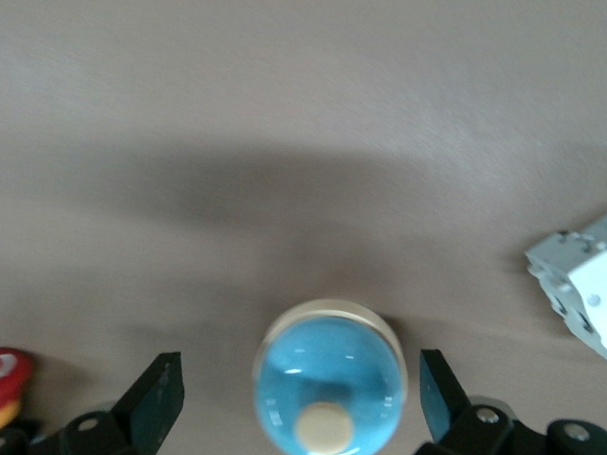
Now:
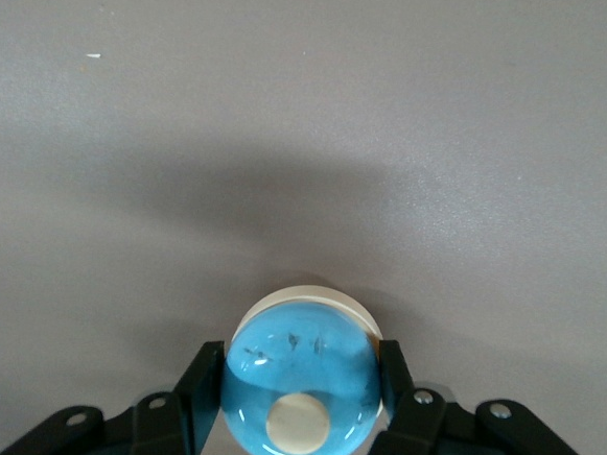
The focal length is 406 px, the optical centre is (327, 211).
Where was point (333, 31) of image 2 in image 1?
out of view
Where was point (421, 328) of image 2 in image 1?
[554, 51]
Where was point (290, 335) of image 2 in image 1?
moved
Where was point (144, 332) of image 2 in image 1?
[229, 95]
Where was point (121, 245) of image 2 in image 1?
out of view
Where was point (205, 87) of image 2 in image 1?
out of view
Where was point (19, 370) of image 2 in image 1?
[94, 158]
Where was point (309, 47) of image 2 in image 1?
out of view
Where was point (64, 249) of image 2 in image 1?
[128, 9]
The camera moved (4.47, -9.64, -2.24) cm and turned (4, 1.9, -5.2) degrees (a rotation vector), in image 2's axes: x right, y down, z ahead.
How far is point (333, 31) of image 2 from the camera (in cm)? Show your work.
In image 1: out of view, so can't triangulate
Depth by eye ~ 17.9 cm
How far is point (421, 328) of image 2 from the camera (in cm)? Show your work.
In image 1: (554, 51)
Lens distortion: small
Corrected for the turn = (554, 51) rotated by (-4, -1.9, 5.2) degrees = (543, 105)
Parallax in y = 105 - 328 = -223 px
Pixels from centre = 105 - 211 = -106 px
Depth = (focal length * move down - pixels from centre * move ahead) / parallax = (406 * (-9.64) - (-106) * (-2.24)) / (-223) = (-3913.84 - 237.44) / (-223) = -4151.28 / (-223) = 18.6 cm
